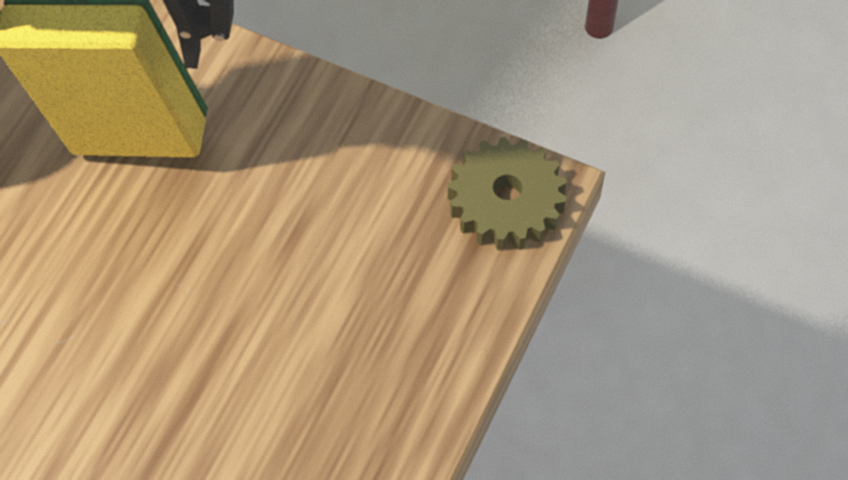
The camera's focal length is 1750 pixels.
What depth would a depth sensor at the camera report for the gear at column 501, row 213, in cm? Answer in a sentence.
=> The depth of the gear at column 501, row 213 is 86.2 centimetres.
How far away from the viewer does the sponge at column 104, row 76 sit, in cm? Answer in a sentence.
=> In camera coordinates, the sponge at column 104, row 76 has a depth of 80.2 centimetres.
How much distance lies between the sponge at column 104, row 76 and the gear at column 501, row 213, point to point, in cm? Answer in a sentence.
=> Taking depth into account, the sponge at column 104, row 76 and the gear at column 501, row 213 are 20.3 centimetres apart.
Is the spot at pixel column 576, row 222 further away from the camera than the spot at pixel column 522, row 405? Return a boolean.
=> False
How far is the spot at pixel column 478, row 189 from me, looking through this camera, in cm? Answer in a sentence.
=> The spot at pixel column 478, row 189 sits 86.8 centimetres from the camera.
Camera-to-spot at pixel column 105, row 2 range, in cm? Answer in a sentence.
=> Seen from the camera, the spot at pixel column 105, row 2 lies at a depth of 78.8 centimetres.
Say the depth of the spot at pixel column 487, row 182. Answer in cm. Answer in a sentence.
=> Looking through the camera, the spot at pixel column 487, row 182 is about 87.0 centimetres away.
Compute the depth of the spot at pixel column 366, row 178 in camera coordinates. Answer in cm. Answer in a sentence.
=> The range from the camera to the spot at pixel column 366, row 178 is 88.4 centimetres.
